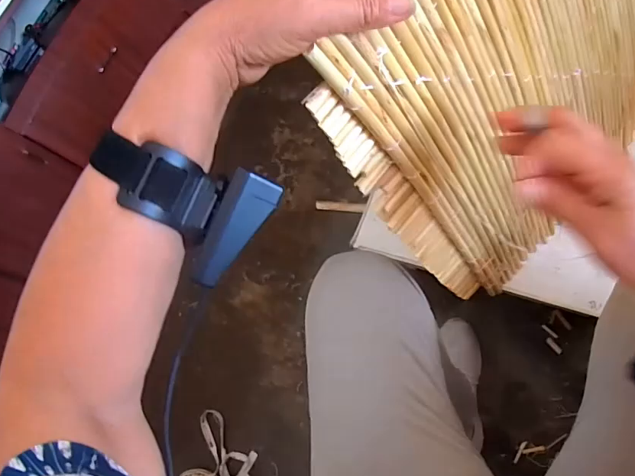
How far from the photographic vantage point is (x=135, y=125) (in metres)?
0.220

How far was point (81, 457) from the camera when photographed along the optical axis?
18.7cm

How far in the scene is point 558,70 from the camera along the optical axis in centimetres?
38.4

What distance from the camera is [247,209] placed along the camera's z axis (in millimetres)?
253

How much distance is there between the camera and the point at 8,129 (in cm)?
85.3

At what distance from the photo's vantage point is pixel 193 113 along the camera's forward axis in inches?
8.86

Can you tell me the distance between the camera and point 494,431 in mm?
748

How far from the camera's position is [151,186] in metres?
0.222
